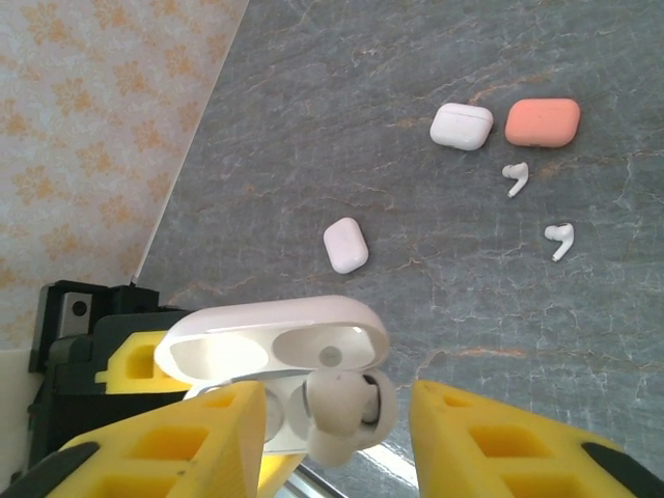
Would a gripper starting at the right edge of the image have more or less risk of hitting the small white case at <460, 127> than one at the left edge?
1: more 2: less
1
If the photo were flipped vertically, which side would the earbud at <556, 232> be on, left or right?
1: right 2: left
1
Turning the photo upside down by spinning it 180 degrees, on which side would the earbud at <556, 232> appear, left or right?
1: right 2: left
2
